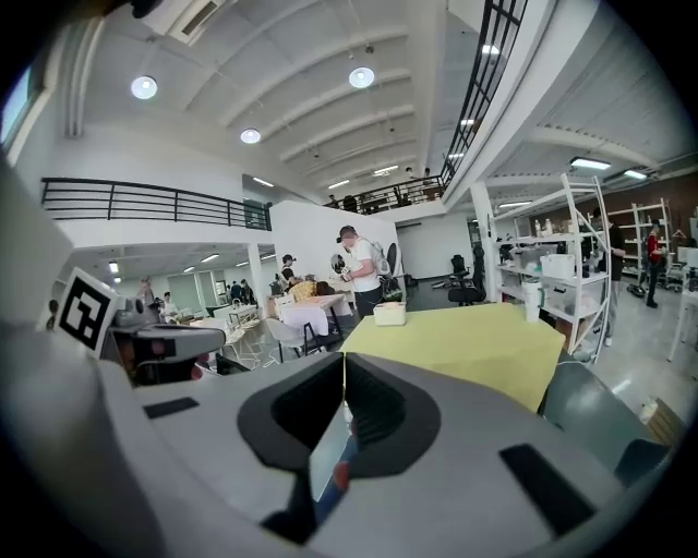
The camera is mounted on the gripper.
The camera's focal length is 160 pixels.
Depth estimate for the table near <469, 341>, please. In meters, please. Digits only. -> 0.673
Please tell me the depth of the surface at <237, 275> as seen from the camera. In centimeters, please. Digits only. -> 694.7
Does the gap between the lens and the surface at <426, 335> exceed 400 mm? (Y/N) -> Y
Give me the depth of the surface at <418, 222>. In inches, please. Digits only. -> 235.9
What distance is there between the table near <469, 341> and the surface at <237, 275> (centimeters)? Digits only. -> 855.4
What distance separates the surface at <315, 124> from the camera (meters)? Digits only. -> 4.632
